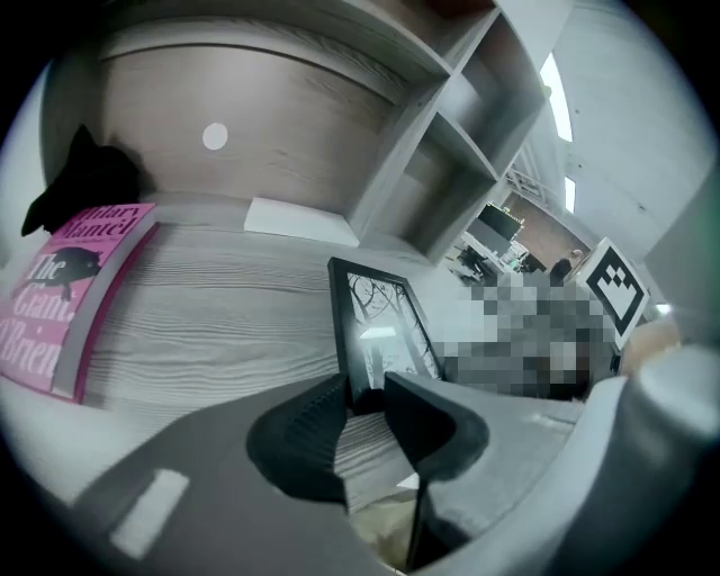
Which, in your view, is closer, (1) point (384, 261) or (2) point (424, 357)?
(2) point (424, 357)

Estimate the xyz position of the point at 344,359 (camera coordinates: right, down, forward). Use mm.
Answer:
(-13, 55, 127)

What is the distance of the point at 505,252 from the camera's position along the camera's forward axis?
1.695 meters

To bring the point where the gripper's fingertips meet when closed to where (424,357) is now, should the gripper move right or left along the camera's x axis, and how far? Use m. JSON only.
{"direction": "right", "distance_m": 0.052}

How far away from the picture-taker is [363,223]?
1.001 ft

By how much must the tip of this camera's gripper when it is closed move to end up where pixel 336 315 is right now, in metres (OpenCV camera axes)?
(-0.030, -0.031, 0.035)

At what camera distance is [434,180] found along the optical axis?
0.384 m

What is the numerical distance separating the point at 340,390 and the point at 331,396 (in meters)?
0.011

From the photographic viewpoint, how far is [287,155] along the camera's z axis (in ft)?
0.825

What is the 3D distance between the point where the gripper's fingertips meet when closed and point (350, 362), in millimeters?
23

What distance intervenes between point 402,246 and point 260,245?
1.107 ft

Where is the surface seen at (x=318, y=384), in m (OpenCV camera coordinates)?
(-0.027, 0.059, 0.096)

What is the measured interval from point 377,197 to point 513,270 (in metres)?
2.273

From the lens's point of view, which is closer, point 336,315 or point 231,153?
point 336,315

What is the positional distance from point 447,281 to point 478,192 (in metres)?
0.241

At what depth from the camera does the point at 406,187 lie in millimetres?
379

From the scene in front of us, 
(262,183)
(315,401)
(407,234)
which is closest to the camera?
(315,401)

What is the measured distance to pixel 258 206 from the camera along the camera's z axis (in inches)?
10.11

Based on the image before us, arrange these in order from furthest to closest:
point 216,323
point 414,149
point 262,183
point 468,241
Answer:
point 468,241 > point 262,183 > point 414,149 > point 216,323

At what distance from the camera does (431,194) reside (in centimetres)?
41.2

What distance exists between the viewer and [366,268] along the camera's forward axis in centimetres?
20.6

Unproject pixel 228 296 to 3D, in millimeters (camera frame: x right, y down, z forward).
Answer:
(-125, 6, 136)

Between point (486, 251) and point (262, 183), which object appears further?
point (486, 251)

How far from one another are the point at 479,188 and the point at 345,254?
0.375 meters

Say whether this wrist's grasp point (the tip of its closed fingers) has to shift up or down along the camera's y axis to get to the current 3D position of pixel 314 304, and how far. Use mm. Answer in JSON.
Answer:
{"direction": "up", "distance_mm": 38}

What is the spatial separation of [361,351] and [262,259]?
0.158 m

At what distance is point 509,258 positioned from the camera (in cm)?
174.5
